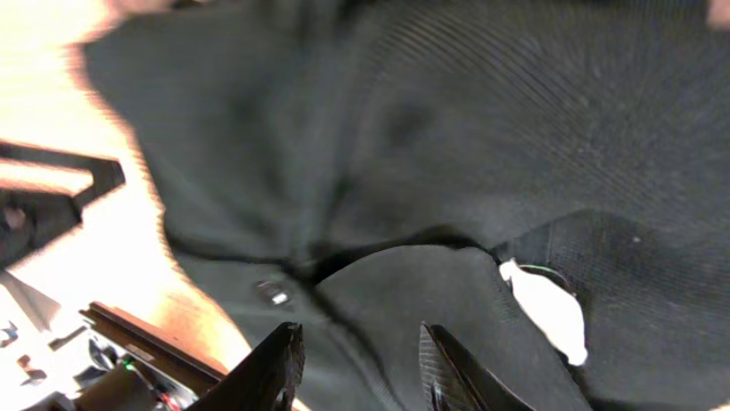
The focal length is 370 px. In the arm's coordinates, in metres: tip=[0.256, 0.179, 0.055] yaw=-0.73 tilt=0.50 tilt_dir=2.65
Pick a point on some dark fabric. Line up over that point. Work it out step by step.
Dark fabric: pixel (491, 129)
Spot straight below the gripper: (441, 216)
Gap right in the image ≈ 0.012 m
Gap up in the image ≈ 0.038 m
Image right, in the arm's axes = (cos(yaw), sin(yaw)) = (cos(-0.73), sin(-0.73)) = (0.745, -0.667)
Image up, in the arm's axes = (-sin(yaw), cos(yaw)) = (0.667, 0.745)
Move = gap right × image right + gap up × image up = 0.012 × (0.745, -0.667) + 0.038 × (0.667, 0.745) = (0.034, 0.020) m
Goal = tip + move = (0.256, 0.179) + (0.034, 0.020) = (0.290, 0.199) m
Length of the move = √(0.034² + 0.020²) = 0.039 m
Already lined up (within 0.02 m)? 0.039 ≥ 0.02, so no
